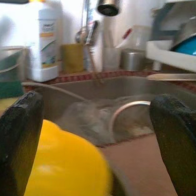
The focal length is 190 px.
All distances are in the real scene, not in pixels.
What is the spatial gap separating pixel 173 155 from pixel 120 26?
2.125 feet

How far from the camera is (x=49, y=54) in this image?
1.629ft

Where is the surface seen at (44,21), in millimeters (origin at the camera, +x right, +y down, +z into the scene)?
(-135, -192, 458)

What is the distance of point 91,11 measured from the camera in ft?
1.835

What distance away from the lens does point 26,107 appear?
7.5 centimetres

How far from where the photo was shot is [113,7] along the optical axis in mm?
382

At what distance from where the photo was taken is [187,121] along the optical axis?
0.240 ft

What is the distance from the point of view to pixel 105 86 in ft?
2.031

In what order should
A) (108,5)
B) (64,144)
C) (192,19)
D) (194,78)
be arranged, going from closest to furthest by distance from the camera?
(64,144) < (108,5) < (194,78) < (192,19)

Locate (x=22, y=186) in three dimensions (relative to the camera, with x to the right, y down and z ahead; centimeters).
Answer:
(-2.8, 3.3, 6.9)

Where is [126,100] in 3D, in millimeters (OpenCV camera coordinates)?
(89, 6, 602)

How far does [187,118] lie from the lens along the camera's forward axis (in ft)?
0.244

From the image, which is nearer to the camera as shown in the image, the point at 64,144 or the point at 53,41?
the point at 64,144

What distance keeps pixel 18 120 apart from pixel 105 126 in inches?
18.08

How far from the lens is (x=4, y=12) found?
48.9 centimetres

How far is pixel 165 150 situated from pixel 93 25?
501 millimetres

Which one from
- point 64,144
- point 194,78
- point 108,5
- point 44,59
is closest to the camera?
point 64,144

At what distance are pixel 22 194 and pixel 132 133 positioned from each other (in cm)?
50.6

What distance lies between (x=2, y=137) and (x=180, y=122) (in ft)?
0.209

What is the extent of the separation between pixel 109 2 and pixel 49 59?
219mm

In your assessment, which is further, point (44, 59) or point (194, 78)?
point (194, 78)

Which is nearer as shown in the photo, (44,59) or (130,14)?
(44,59)

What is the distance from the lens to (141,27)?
0.665 meters
